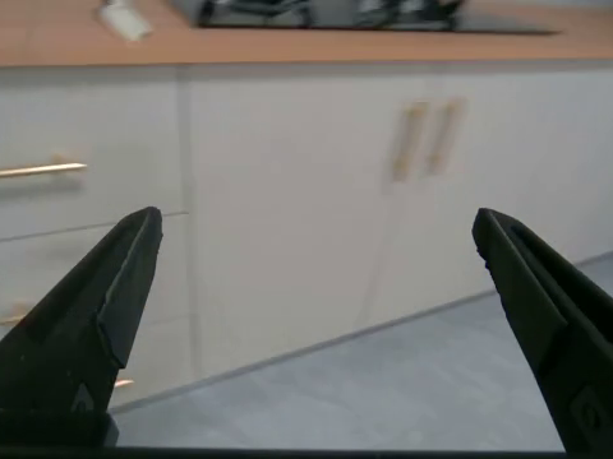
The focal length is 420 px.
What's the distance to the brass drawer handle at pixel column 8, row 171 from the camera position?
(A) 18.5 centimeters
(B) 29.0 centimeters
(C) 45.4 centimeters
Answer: C
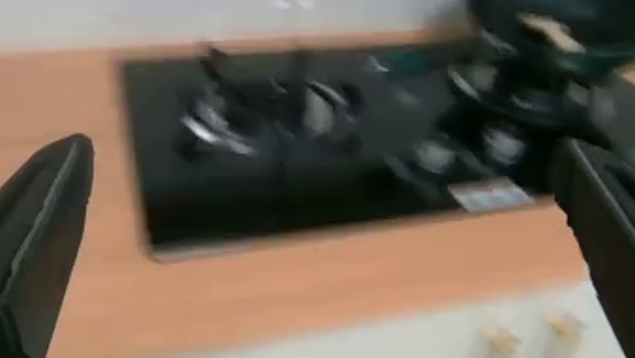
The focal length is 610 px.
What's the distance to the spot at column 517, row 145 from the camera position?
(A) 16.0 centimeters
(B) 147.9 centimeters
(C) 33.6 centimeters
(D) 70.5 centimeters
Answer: D
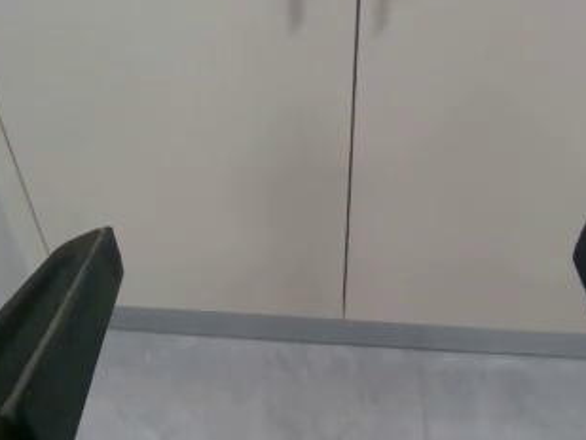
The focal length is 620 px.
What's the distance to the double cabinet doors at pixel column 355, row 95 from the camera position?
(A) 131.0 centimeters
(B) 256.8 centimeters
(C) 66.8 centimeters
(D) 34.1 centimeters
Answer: C
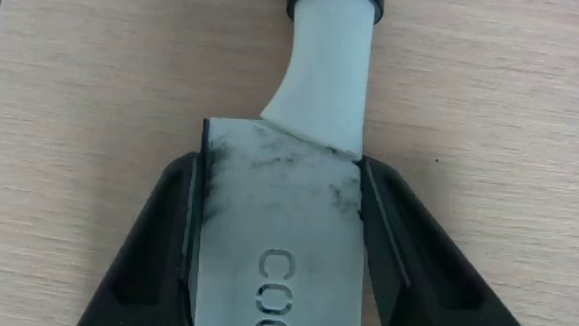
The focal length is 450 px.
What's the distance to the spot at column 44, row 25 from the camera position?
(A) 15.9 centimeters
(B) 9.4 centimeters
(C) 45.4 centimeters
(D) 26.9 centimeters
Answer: A
